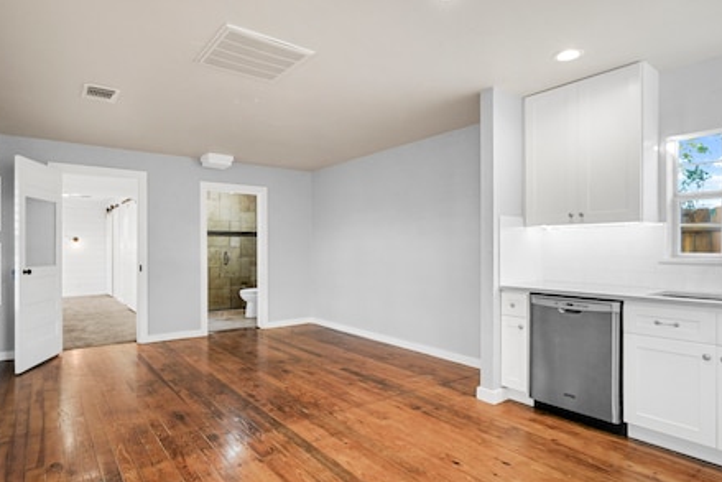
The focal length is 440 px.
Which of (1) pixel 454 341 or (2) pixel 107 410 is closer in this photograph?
(2) pixel 107 410

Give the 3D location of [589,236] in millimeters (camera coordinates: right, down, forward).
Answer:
(1831, -28, 3642)

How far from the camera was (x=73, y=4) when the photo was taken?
2351 millimetres

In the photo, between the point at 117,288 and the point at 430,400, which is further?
the point at 117,288

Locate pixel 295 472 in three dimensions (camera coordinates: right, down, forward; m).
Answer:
(-0.36, 1.27, 2.33)

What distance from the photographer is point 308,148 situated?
222 inches

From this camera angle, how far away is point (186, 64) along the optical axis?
3113 mm

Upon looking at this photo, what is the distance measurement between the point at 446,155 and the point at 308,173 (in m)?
2.88

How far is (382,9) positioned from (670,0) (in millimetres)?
1471

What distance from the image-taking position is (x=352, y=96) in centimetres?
380

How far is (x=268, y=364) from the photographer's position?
4.58 meters

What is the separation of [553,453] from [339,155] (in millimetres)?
4475

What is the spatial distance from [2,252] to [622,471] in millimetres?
5957

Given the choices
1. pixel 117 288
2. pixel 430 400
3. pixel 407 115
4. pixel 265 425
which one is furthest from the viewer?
pixel 117 288

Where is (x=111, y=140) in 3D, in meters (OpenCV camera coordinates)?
(-2.88, -1.14, 5.10)

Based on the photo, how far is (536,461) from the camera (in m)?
2.49

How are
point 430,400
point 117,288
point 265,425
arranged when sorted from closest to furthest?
point 265,425 → point 430,400 → point 117,288

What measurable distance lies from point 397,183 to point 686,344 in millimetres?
3632

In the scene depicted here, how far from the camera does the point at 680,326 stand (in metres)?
2.64

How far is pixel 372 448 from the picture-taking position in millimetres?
2637

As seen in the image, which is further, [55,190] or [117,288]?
[117,288]

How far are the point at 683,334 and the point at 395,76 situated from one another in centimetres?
252

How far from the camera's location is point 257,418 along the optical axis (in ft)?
10.1
